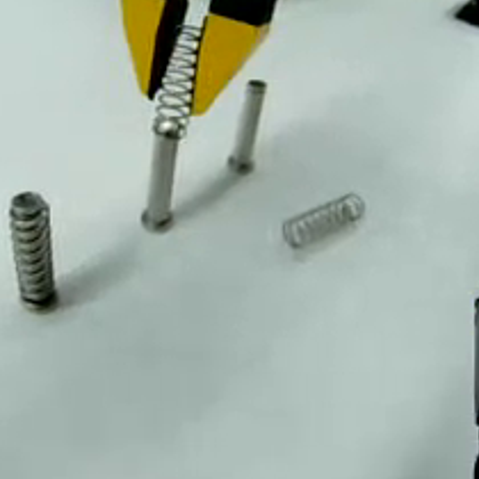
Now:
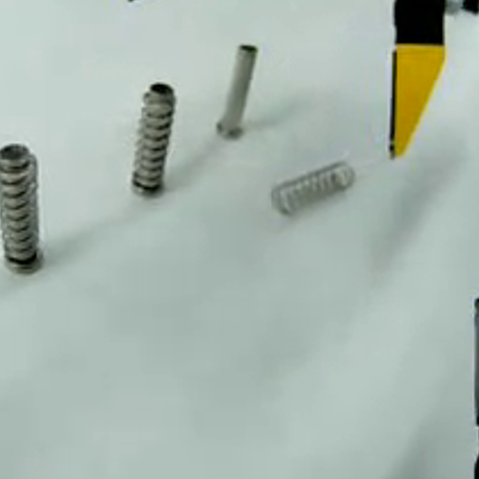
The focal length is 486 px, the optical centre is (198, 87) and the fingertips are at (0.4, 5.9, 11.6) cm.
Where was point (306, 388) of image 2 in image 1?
[316, 420]
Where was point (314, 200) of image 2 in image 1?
[325, 233]
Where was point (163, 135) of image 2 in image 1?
[173, 168]
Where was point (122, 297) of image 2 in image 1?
[134, 335]
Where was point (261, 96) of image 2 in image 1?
[270, 131]
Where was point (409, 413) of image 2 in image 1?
[417, 435]
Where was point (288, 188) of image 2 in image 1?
[299, 221]
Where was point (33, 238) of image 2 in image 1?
[47, 280]
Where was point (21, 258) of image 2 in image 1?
[36, 299]
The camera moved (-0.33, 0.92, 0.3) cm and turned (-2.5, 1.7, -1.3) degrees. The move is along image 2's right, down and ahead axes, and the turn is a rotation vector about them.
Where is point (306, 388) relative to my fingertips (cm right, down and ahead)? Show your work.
Match in image 1: (316, 420)
Lens distortion: too large to triangulate
Estimated depth ≈ 15.7 cm
Right of the camera ≈ 4.1 cm
Down from the camera ≈ 11.6 cm
From the fingertips = (right, down, depth) − fingertips = (4.1, 11.6, 15.7) − (0.4, 5.9, 11.6) = (3.7, 5.7, 4.1) cm
If I closed now, would that point be between the fingertips? no
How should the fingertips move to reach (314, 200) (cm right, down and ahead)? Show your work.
Match in image 1: (325, 233)
Lens distortion: too large to triangulate
Estimated depth ≈ 25.8 cm
Right of the camera ≈ 6.4 cm
Down from the camera ≈ 6.2 cm
From the fingertips = (right, down, depth) − fingertips = (6.4, 6.2, 25.8) − (0.4, 5.9, 11.6) = (6.0, 0.3, 14.2) cm
If I closed now, would that point be between the fingertips? no
